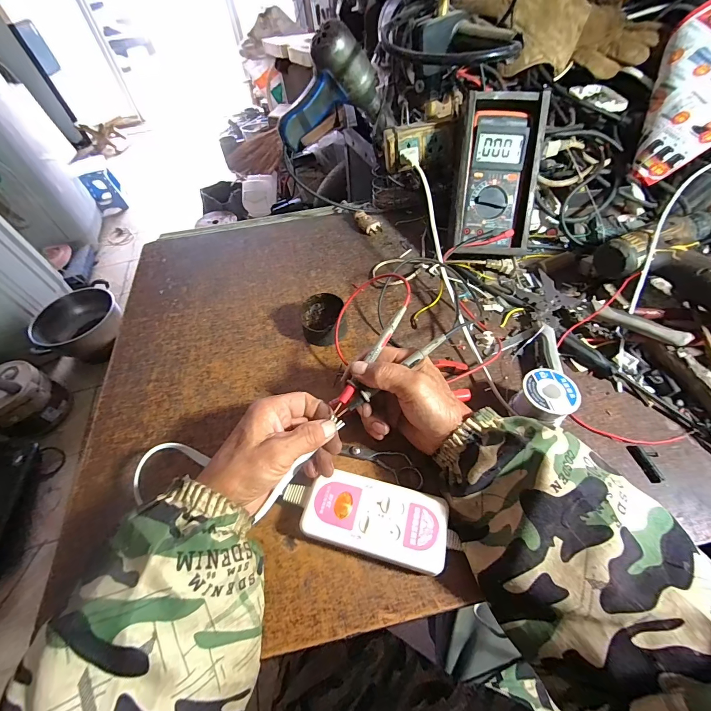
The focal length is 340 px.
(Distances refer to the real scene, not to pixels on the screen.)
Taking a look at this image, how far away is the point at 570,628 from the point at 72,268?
229.1cm

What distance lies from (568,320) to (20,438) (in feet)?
5.281

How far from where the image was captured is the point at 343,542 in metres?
0.287

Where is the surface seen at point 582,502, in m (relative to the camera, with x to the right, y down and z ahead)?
(0.163, 0.105, 0.243)

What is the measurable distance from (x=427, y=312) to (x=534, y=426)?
0.228 meters

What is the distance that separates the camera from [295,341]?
446mm

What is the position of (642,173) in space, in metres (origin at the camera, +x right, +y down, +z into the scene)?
(0.419, -0.266, 0.496)

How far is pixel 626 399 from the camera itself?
0.381 m

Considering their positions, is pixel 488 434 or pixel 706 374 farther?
pixel 706 374

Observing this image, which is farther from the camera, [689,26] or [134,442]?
[689,26]

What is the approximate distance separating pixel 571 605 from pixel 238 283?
0.514m

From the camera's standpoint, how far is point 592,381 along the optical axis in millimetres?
398

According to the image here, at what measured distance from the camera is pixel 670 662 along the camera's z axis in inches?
8.46

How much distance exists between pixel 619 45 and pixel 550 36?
123 mm

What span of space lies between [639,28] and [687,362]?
60.4 cm

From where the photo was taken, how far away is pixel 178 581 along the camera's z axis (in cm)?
22.2

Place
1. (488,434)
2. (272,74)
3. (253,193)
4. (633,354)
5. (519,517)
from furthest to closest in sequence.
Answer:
(272,74), (253,193), (633,354), (488,434), (519,517)

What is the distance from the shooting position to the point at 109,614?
20.8 cm

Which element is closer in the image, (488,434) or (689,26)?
(488,434)

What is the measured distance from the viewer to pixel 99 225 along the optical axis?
2065 mm

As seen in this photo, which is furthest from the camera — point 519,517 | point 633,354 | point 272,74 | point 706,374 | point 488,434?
point 272,74

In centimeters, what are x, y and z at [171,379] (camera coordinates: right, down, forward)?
(-22.5, 2.9, 41.6)

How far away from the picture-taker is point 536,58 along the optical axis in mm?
539
